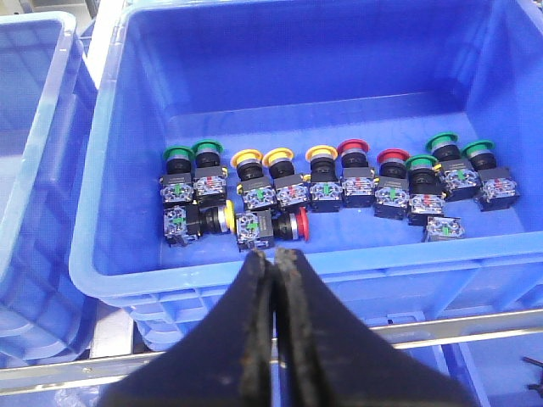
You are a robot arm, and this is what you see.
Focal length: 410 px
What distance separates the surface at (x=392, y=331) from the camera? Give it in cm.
39.2
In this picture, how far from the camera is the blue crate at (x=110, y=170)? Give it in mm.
335
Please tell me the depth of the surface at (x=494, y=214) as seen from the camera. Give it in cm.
46.7
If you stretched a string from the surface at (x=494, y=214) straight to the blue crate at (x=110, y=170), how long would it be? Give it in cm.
40.1
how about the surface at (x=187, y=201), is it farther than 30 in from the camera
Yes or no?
no
